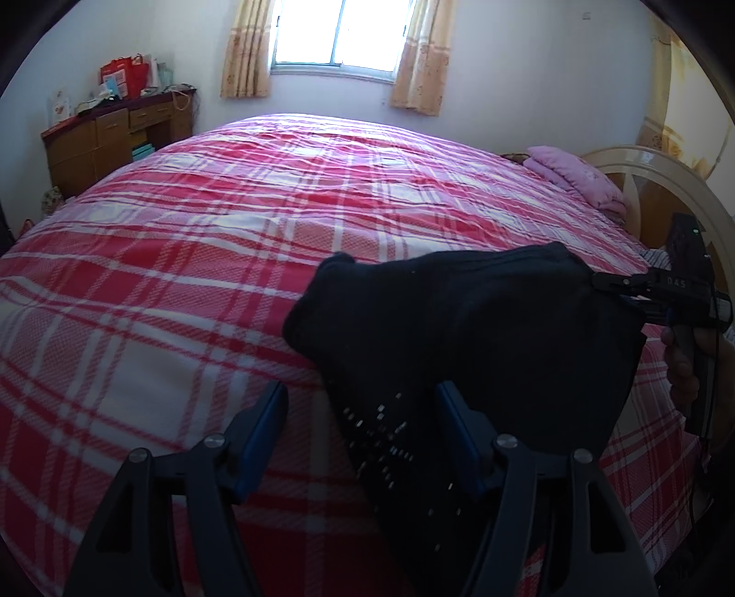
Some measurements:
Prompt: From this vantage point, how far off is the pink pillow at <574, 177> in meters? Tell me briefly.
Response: I'd say 0.879m.

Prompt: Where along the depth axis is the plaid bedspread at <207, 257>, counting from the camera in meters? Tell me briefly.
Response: 0.154m or so.

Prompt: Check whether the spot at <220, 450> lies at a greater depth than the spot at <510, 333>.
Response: No

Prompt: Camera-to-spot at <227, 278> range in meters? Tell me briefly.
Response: I'd estimate 0.145m.

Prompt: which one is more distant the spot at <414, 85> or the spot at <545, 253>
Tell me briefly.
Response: The farther one is the spot at <414, 85>.

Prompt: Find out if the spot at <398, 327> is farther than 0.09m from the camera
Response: Yes

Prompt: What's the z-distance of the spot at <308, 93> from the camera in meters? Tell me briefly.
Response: 1.507m, roughly.

